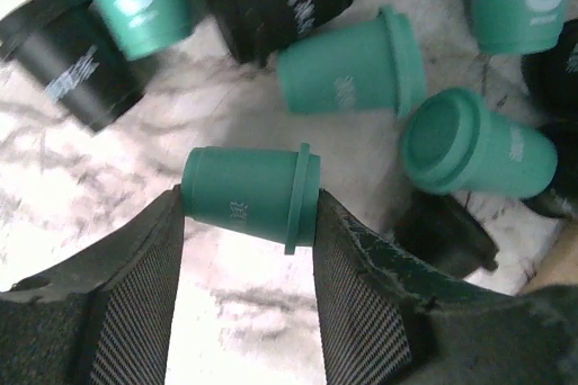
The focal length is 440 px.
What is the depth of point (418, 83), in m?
0.13
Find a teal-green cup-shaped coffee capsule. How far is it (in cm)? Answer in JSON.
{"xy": [459, 146], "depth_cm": 13.6}
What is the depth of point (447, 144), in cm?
13.9
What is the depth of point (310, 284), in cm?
18.0
